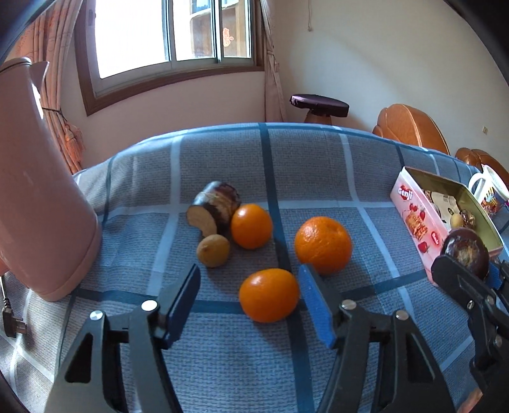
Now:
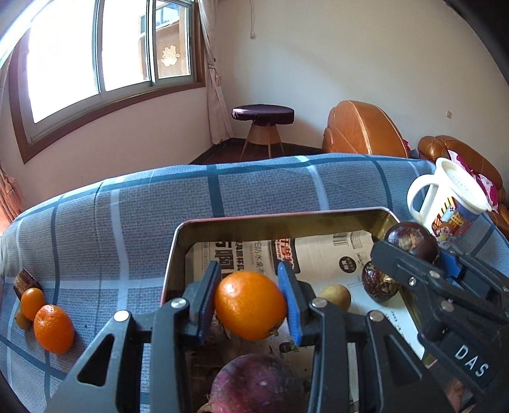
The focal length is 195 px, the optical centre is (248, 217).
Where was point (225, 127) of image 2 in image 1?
[280, 113]
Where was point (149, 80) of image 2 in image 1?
[215, 57]
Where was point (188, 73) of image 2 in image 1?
[249, 56]
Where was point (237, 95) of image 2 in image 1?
[291, 83]
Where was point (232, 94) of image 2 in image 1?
[287, 82]
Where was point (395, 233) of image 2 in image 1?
moved
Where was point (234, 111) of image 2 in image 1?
[293, 98]
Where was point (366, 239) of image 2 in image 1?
[454, 203]
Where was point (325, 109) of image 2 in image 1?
[375, 107]
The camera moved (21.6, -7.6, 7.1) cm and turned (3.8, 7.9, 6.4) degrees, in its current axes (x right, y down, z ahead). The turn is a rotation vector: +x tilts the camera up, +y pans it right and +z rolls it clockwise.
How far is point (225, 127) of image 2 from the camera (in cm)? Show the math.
Match in image 1: (280, 113)
Lens distortion: too large to triangulate
Depth by eye ≈ 210.0 cm
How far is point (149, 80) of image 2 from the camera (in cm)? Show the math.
Match in image 1: (215, 57)
Lens distortion: too large to triangulate
Depth by eye ≈ 111.4 cm
